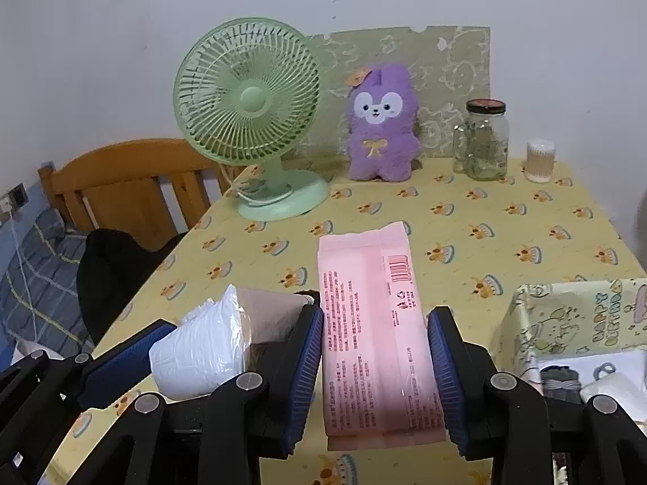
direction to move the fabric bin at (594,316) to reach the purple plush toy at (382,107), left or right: left
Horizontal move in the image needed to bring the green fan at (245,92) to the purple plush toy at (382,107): right.
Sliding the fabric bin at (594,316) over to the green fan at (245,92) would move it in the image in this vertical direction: up.
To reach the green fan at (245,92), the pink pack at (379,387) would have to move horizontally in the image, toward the left.
